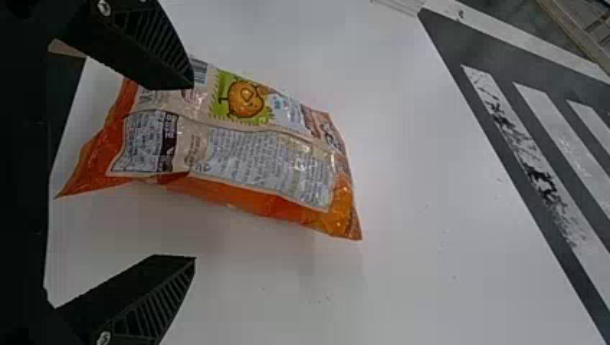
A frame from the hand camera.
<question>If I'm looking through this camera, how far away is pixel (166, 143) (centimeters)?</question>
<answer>21.7 centimeters</answer>
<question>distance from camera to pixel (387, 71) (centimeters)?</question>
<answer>54.2 centimeters</answer>
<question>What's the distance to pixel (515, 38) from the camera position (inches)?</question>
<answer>156.2 inches</answer>
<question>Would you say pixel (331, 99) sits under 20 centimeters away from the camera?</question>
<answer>nope</answer>
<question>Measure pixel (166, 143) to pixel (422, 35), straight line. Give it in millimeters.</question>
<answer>658 millimeters</answer>
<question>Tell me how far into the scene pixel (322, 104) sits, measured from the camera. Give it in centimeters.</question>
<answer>41.7 centimeters</answer>
